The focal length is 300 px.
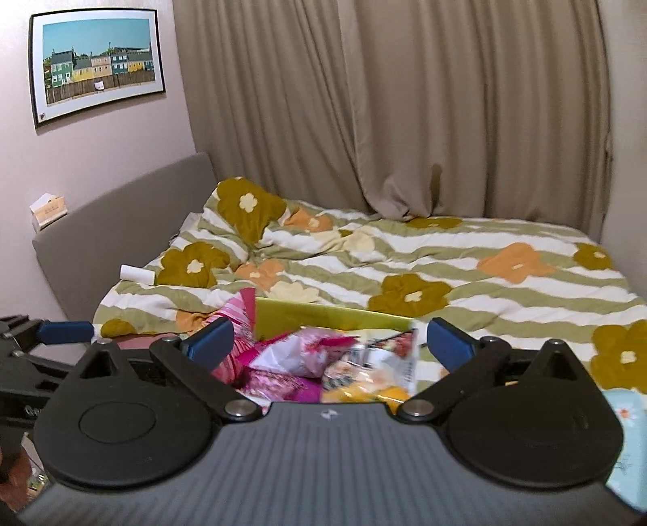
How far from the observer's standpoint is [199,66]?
4.299 feet

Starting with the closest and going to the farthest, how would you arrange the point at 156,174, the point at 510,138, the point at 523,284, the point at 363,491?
the point at 363,491 < the point at 523,284 < the point at 510,138 < the point at 156,174

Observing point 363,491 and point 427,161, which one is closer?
point 363,491

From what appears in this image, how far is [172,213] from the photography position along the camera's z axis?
4.255 feet

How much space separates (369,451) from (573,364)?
0.067m

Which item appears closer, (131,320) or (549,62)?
(131,320)

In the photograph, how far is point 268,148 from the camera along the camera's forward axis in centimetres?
149.6

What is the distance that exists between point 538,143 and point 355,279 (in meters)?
1.020

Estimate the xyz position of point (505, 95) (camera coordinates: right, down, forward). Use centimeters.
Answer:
(76.9, -67.2, 101.2)

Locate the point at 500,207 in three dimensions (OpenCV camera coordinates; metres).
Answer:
(0.830, -0.207, 1.271)

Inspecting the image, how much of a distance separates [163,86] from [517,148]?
69.68 inches

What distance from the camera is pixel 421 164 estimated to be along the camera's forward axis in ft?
4.055

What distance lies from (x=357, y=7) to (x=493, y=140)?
0.837 m

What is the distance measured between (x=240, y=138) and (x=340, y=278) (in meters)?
0.989

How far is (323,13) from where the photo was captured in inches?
40.39

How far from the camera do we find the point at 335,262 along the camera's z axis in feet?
3.474

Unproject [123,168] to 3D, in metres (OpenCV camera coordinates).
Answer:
(-0.942, -0.380, 1.115)

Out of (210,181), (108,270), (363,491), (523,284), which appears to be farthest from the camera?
(210,181)

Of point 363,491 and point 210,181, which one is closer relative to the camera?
point 363,491

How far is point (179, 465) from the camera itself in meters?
0.037

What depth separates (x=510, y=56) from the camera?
2.966 ft

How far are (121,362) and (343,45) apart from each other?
1316mm

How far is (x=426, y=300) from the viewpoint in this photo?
0.827 meters
